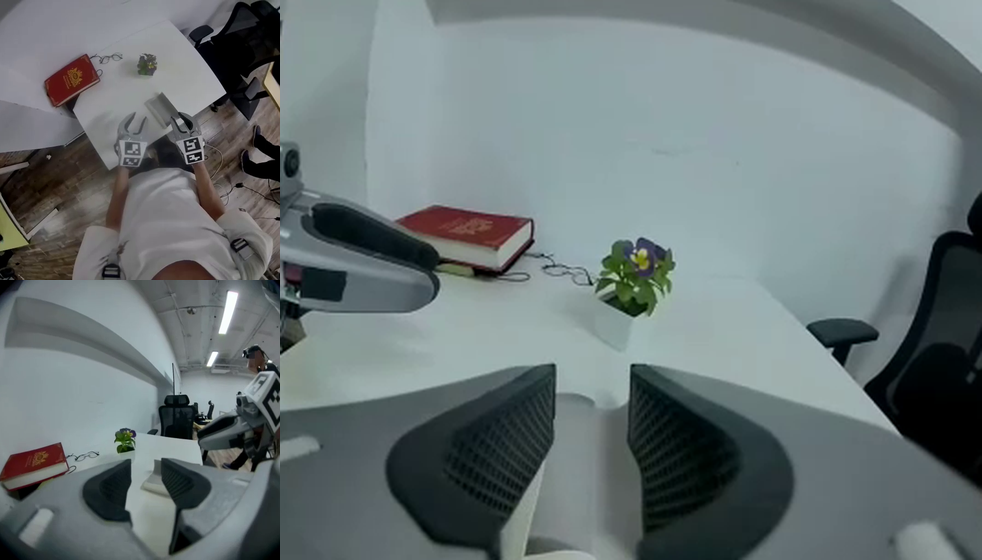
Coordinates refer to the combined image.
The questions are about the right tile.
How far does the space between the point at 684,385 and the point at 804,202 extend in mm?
688

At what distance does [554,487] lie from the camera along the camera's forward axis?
0.204 metres

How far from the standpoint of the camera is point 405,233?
160 mm

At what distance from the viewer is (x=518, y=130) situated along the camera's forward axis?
50.4 centimetres

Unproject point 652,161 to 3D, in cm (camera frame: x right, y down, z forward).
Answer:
(5.1, -24.9, 55.4)

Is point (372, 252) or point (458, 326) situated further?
point (458, 326)

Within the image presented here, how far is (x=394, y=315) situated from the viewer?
32.9 cm

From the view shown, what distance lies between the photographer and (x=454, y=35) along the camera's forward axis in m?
0.391

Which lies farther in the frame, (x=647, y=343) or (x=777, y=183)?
(x=777, y=183)

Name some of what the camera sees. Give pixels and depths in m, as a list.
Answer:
- case [579,487]: 0.210 m

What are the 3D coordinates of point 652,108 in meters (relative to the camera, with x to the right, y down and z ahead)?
(0.054, -0.350, 0.505)

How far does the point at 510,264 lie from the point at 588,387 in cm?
32.9

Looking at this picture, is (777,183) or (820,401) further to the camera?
(777,183)

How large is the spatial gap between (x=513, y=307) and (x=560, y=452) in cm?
26.6

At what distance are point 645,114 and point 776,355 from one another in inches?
19.91

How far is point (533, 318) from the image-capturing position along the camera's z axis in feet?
1.386

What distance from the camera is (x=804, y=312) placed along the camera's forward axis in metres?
0.746

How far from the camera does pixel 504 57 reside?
1.412 ft
